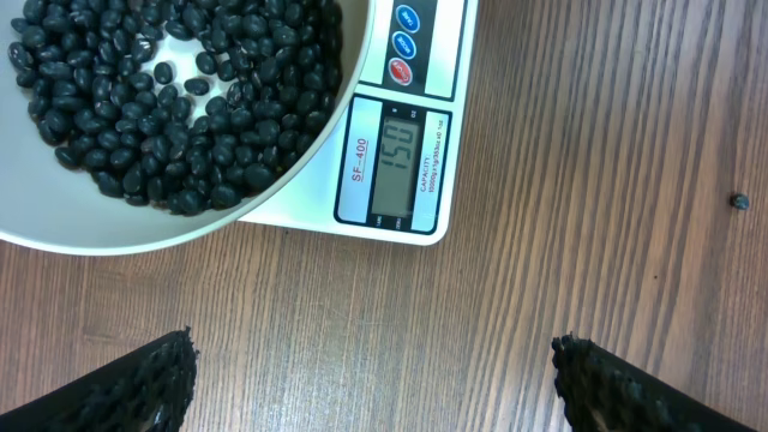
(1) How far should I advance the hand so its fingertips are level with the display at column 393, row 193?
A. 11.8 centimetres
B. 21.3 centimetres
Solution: A
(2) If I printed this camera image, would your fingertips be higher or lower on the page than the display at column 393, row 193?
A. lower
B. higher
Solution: A
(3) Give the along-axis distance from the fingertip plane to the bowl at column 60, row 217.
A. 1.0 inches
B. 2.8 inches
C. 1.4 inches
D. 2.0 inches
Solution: D
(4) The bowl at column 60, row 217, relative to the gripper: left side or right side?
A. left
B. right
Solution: A
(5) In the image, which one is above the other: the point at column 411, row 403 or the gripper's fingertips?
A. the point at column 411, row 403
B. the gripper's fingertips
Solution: B
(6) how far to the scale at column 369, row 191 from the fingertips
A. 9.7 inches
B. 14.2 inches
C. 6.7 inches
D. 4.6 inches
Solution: D
